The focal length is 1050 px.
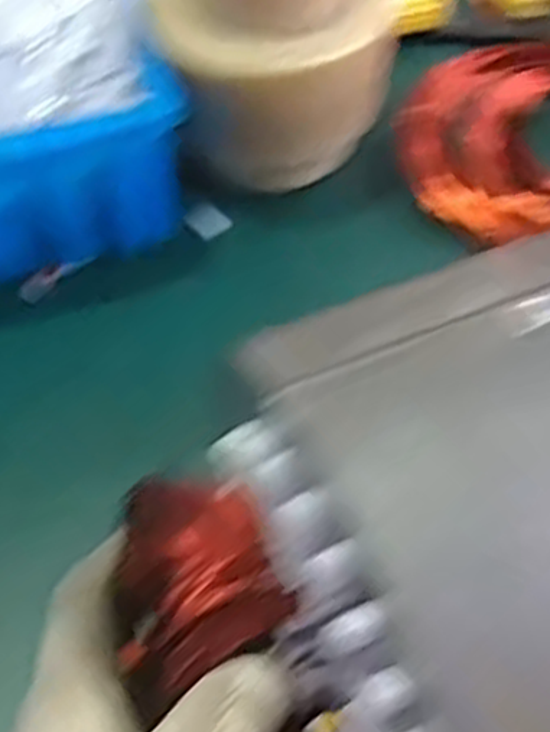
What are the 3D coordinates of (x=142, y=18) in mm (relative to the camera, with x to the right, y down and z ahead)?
(-59, -154, 465)

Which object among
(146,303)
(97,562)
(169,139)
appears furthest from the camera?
(146,303)

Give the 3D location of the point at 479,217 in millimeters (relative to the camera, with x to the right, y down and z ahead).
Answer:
(97, -70, 500)

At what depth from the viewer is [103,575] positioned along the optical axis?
0.964 ft

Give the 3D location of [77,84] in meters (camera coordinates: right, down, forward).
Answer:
(-0.087, -0.123, 0.457)

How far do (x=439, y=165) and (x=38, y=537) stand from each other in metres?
0.256

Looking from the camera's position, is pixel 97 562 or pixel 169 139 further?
pixel 169 139

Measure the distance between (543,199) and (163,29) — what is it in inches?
7.52

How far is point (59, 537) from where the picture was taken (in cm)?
46.5

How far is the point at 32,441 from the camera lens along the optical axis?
0.471 meters

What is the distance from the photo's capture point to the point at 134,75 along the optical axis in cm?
45.5

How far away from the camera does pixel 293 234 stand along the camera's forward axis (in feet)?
1.720

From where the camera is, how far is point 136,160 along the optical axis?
0.454 metres

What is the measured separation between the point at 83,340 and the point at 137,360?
2.7 cm

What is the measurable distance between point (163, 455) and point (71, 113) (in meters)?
0.160

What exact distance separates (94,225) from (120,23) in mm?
90

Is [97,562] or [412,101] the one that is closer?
[97,562]

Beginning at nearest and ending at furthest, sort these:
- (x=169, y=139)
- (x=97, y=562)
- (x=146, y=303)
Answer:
(x=97, y=562)
(x=169, y=139)
(x=146, y=303)

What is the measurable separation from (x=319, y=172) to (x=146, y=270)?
3.90 inches

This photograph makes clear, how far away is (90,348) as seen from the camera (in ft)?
1.595

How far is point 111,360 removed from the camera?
0.490m

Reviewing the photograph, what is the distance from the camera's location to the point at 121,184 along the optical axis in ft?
1.515
